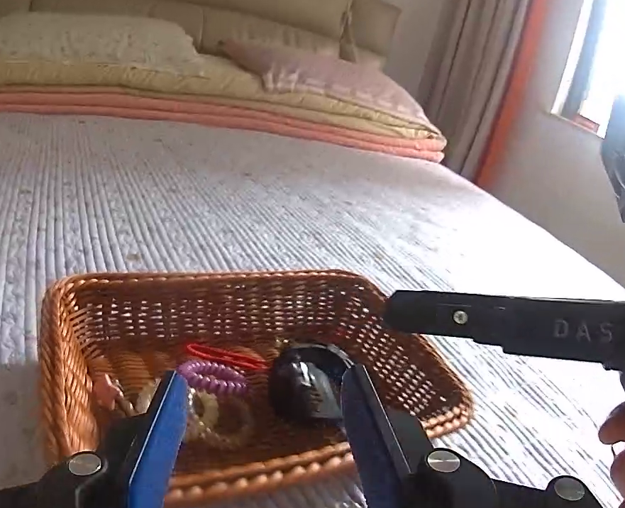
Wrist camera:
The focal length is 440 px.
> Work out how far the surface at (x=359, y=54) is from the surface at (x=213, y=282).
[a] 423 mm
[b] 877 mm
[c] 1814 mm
[c] 1814 mm
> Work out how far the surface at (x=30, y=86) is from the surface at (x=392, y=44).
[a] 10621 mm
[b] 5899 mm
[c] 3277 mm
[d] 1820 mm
[d] 1820 mm
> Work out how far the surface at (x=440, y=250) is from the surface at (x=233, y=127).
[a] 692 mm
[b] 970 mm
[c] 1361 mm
[a] 692 mm
